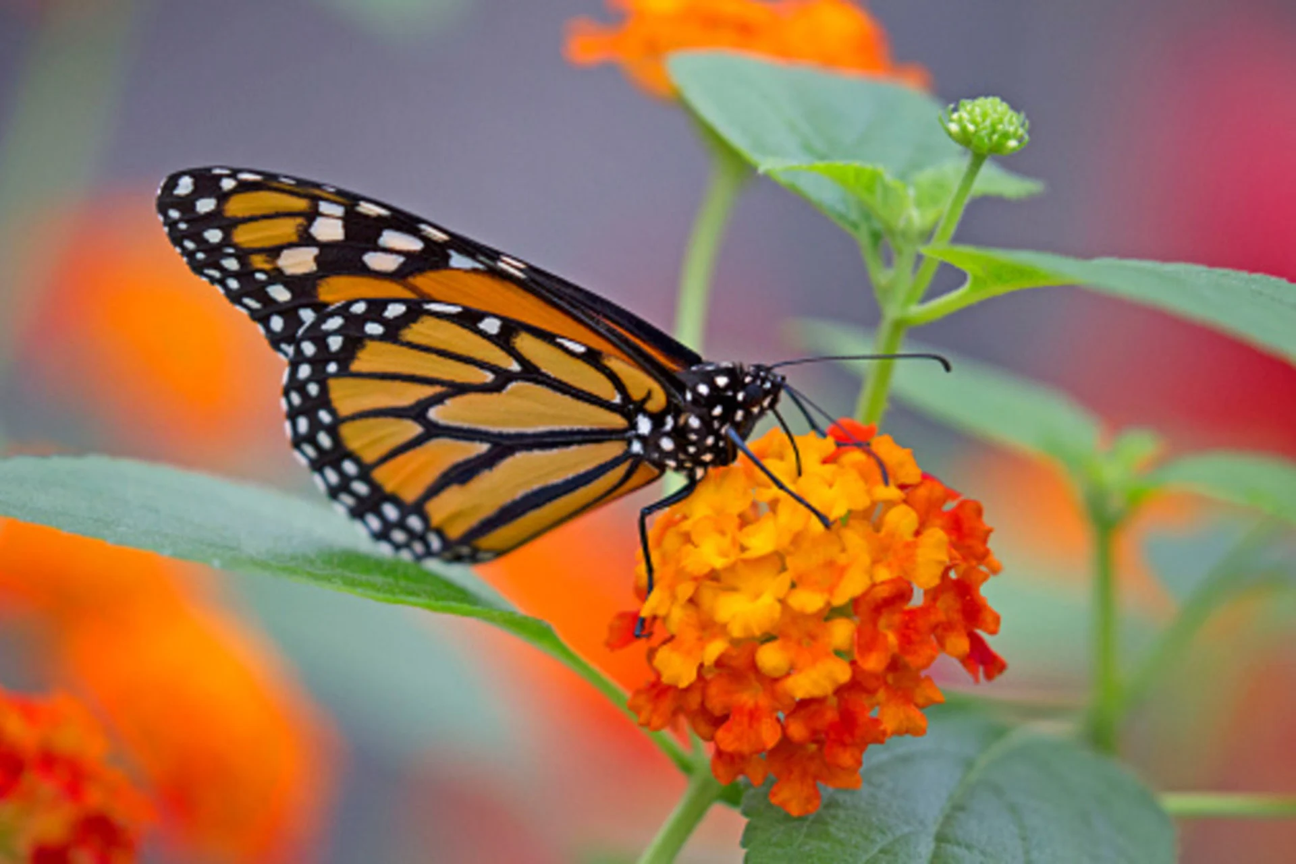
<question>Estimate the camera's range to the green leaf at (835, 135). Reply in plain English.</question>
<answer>The z-distance from the camera to the green leaf at (835, 135) is 207 mm.</answer>
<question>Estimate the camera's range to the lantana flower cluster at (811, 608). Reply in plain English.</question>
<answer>The z-distance from the camera to the lantana flower cluster at (811, 608) is 170 mm.</answer>
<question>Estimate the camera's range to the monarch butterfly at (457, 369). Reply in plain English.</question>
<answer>The z-distance from the camera to the monarch butterfly at (457, 369) is 225 mm.</answer>
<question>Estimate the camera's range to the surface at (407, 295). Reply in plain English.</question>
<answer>The z-distance from the camera to the surface at (407, 295) is 217 mm.</answer>
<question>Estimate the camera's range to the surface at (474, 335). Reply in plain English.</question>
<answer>The z-distance from the camera to the surface at (474, 335) is 219 mm.</answer>
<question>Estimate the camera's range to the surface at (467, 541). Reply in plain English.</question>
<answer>The z-distance from the camera to the surface at (467, 541) is 222 mm.</answer>
